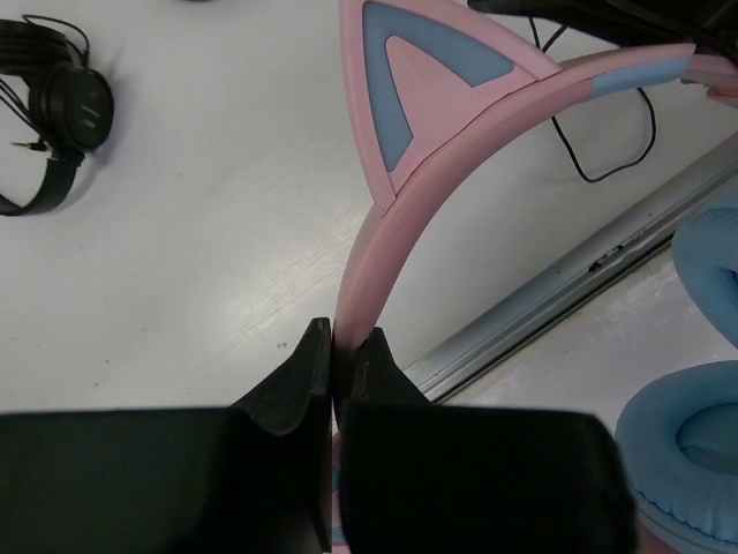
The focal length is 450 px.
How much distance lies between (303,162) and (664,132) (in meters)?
0.30

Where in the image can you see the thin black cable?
(593, 180)

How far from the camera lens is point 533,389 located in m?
0.39

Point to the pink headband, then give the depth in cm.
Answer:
[381, 221], 11.8 cm

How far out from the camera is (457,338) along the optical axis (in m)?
0.40

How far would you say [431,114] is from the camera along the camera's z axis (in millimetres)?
106

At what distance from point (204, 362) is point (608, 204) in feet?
1.25

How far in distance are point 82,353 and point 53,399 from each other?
0.06m

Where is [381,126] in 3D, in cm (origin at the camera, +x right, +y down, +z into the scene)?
(0.3, -3.7, 10.9)

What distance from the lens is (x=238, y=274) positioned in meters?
0.41

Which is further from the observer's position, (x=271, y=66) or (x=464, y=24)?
(x=271, y=66)

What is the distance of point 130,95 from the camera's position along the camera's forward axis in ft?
1.32

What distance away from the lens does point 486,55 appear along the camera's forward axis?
10.1 cm

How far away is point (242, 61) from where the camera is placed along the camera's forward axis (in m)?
0.39

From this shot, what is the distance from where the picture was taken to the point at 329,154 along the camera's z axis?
392 mm

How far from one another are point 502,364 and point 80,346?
395 millimetres

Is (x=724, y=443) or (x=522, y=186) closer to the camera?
(x=724, y=443)

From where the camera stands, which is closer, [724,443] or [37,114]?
[724,443]

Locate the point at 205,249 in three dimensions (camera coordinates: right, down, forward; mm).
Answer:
(-148, -28, 410)
